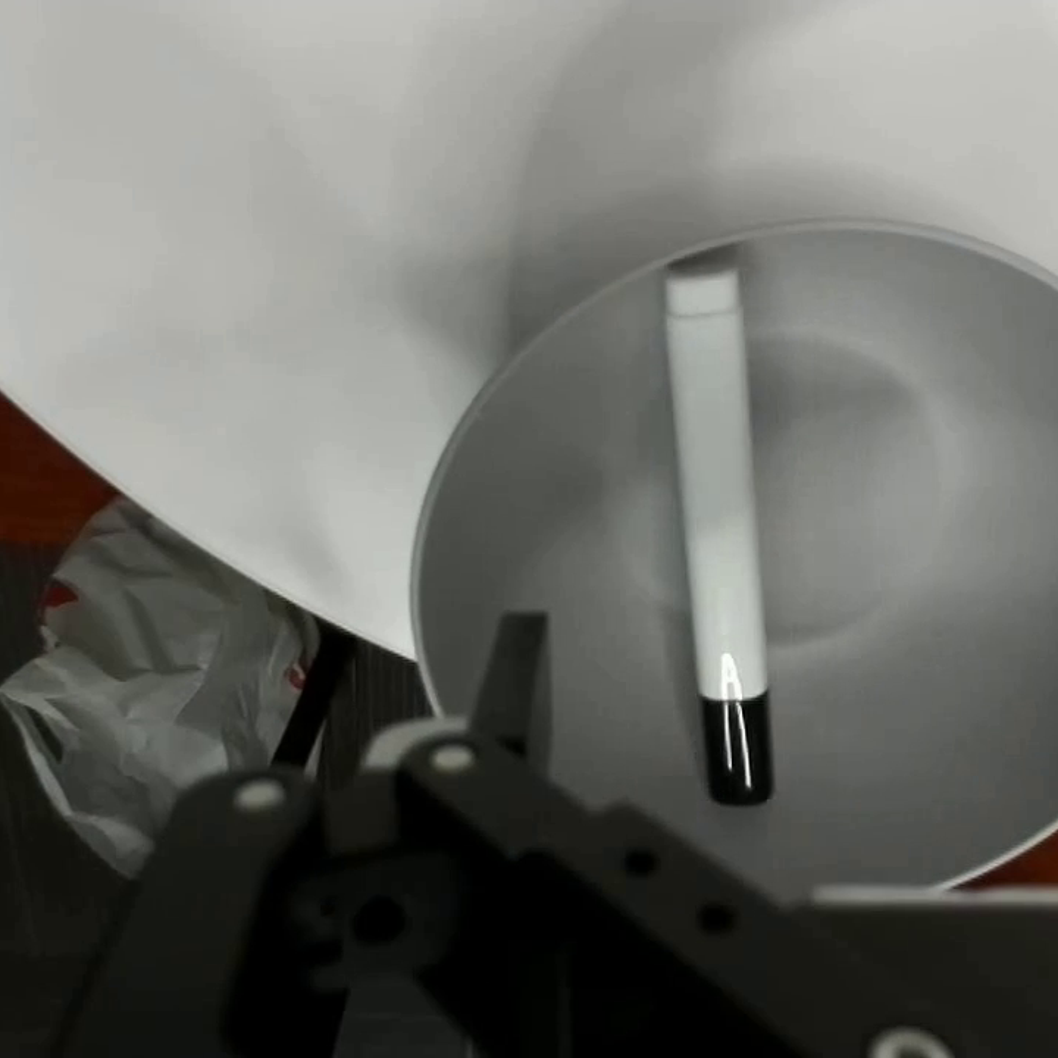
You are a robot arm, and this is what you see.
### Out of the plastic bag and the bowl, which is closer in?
the bowl

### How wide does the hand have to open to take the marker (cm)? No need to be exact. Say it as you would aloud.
two centimetres

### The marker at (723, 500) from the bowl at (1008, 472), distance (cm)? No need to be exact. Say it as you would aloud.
eight centimetres

